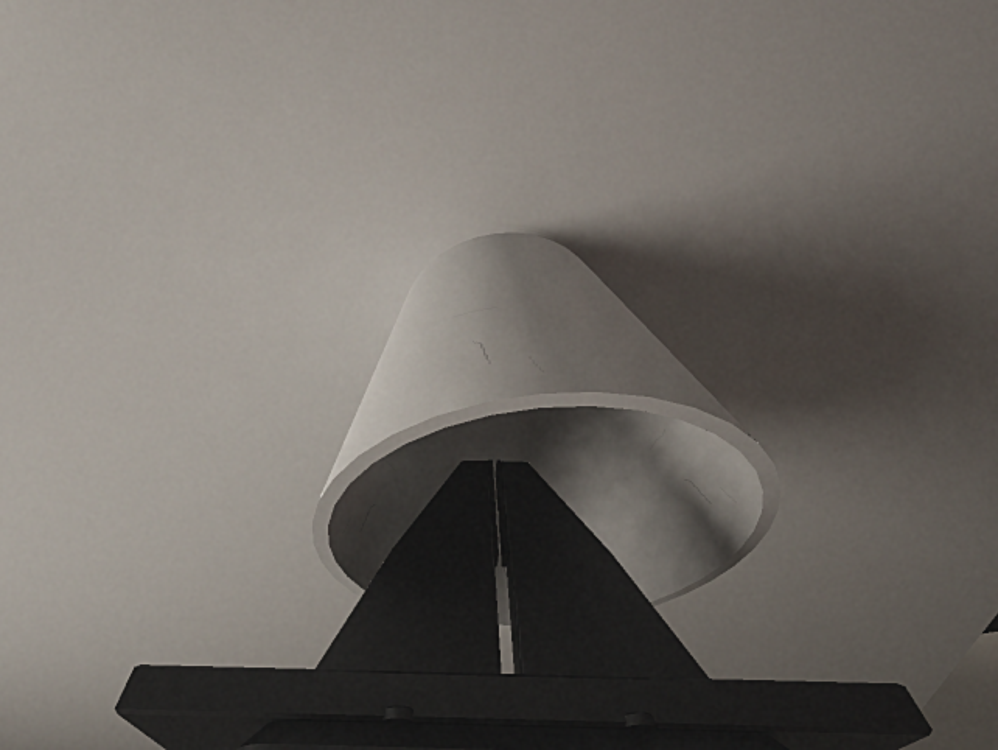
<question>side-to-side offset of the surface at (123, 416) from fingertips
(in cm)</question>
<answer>Left: 13.8 cm.</answer>
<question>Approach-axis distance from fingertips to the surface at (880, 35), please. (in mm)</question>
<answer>55 mm.</answer>
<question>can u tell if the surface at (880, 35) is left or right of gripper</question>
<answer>Right.</answer>
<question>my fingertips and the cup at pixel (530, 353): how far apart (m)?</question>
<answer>0.046 m.</answer>
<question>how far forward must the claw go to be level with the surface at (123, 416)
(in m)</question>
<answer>0.052 m.</answer>
